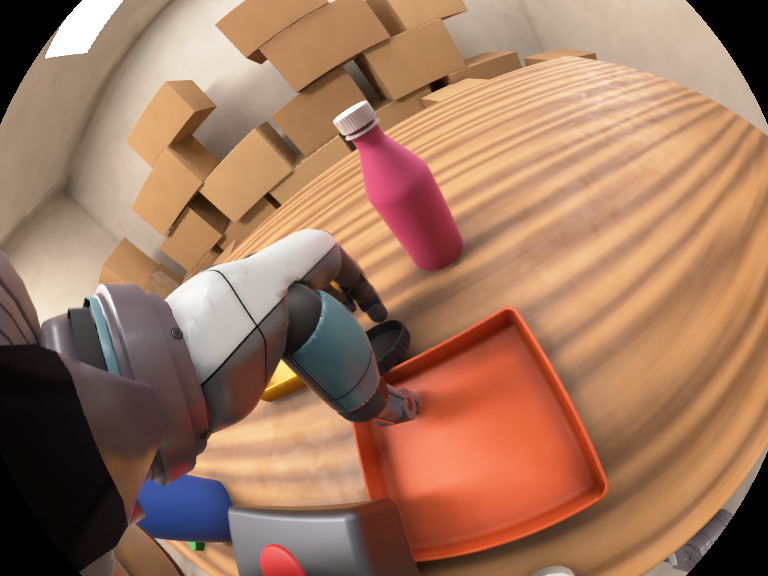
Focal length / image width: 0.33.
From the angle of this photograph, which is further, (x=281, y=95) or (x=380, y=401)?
(x=281, y=95)

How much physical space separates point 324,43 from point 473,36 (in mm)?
1751

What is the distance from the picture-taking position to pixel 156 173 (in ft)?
4.084

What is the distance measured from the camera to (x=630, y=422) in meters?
0.093

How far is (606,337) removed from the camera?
13.4cm

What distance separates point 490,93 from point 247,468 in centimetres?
88.1

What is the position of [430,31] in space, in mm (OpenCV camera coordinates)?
(326, -1800, 1083)

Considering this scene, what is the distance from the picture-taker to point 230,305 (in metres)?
0.069

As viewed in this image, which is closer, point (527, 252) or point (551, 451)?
point (551, 451)

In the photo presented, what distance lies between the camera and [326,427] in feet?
0.719

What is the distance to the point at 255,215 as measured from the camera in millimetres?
1886

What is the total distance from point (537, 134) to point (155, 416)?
0.467 metres

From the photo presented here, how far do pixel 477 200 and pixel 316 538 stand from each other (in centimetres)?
34.9

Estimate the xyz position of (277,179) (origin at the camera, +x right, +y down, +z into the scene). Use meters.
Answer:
(-0.808, -0.823, 1.670)

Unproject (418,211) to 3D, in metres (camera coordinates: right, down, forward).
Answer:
(0.028, -0.062, 0.196)

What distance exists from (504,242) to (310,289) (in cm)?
20.4

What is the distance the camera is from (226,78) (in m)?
1.421

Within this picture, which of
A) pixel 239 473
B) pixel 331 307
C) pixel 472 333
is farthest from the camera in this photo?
pixel 239 473

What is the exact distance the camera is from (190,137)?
1468 mm

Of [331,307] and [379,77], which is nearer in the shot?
[331,307]

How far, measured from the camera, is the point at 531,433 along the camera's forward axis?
0.130 m

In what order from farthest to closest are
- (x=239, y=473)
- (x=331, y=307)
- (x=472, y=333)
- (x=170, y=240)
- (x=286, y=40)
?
(x=170, y=240)
(x=286, y=40)
(x=239, y=473)
(x=472, y=333)
(x=331, y=307)

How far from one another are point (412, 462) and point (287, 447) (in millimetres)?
151
